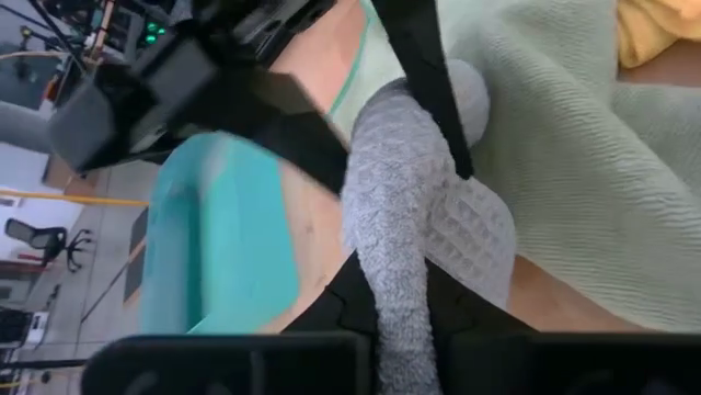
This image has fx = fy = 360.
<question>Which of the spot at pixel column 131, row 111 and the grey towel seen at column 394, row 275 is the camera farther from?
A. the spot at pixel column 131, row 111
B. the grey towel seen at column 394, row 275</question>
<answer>A</answer>
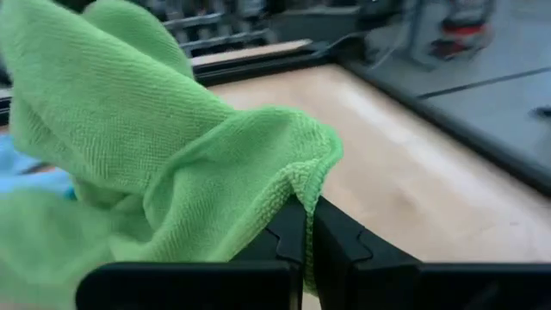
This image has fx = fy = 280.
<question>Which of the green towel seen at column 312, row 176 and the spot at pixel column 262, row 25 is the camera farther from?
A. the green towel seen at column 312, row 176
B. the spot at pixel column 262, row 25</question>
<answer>B</answer>
